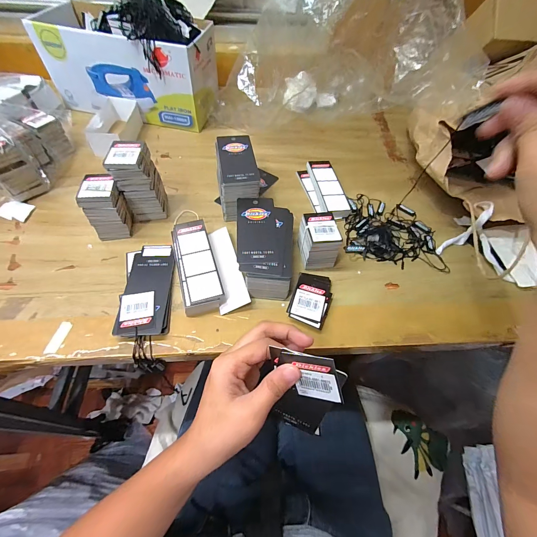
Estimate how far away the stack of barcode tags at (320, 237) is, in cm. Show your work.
Opposite edges: (320, 213), (320, 270)
True span ≈ 7.3 cm
Span in pixels = 270 - 213 = 57 px
Focal length ≈ 280 px
Depth = focal length × true span / span in pixels = 280 × 7.3 / 57 = 35.9 cm
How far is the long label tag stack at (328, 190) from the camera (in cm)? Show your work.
Opposite edges: (316, 161), (341, 218)
True span ≈ 9.9 cm
Span in pixels = √((341 - 316)² + (218 - 161)²) = 62 px
Depth = focal length × true span / span in pixels = 280 × 9.9 / 62 = 44.7 cm
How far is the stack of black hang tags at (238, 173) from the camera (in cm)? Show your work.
Opposite edges: (222, 136), (234, 221)
True span ≈ 12.7 cm
Span in pixels = √((234 - 222)² + (221 - 136)²) = 86 px
Depth = focal length × true span / span in pixels = 280 × 12.7 / 86 = 41.3 cm
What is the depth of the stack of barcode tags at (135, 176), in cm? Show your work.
Opposite edges: (118, 141), (153, 220)
True span ≈ 11.6 cm
Span in pixels = √((153 - 118)² + (220 - 141)²) = 86 px
Depth = focal length × true span / span in pixels = 280 × 11.6 / 86 = 37.8 cm
